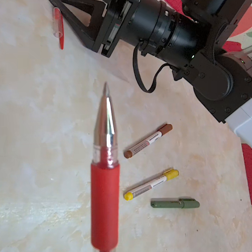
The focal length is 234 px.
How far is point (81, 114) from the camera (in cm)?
30.9
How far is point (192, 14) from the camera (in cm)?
28.1
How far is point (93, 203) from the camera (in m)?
0.082
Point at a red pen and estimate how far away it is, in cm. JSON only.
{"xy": [104, 203], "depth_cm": 8.1}
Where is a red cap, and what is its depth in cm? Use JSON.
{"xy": [58, 25], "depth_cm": 31.2}
